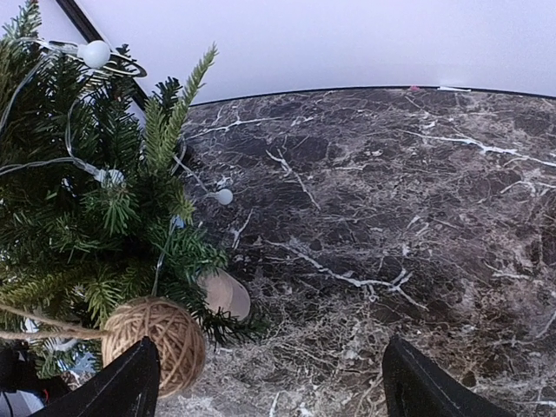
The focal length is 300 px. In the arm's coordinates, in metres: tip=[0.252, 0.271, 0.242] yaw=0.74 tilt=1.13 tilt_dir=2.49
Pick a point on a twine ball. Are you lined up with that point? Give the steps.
Twine ball: at (155, 317)
Going straight down, the gripper lands at: (350, 386)
Gap right in the picture ≈ -0.056 m
Gap up in the picture ≈ 0.019 m
Picture right, in the arm's axes = (cos(yaw), sin(yaw)) = (cos(0.74), sin(0.74)) = (0.738, 0.674)
Picture up, in the arm's axes = (-sin(yaw), cos(yaw)) = (-0.674, 0.738)
Move = gap right * picture right + gap up * picture up = -0.056 * (0.738, 0.674) + 0.019 * (-0.674, 0.738) = (-0.054, -0.024) m
Goal = tip + move = (0.252, 0.271) + (-0.054, -0.024) = (0.198, 0.247) m
Distance to move = sqrt((-0.054)^2 + (-0.024)^2) = 0.059 m
Lined up (within 0.02 m)? 0.059 >= 0.02, so no
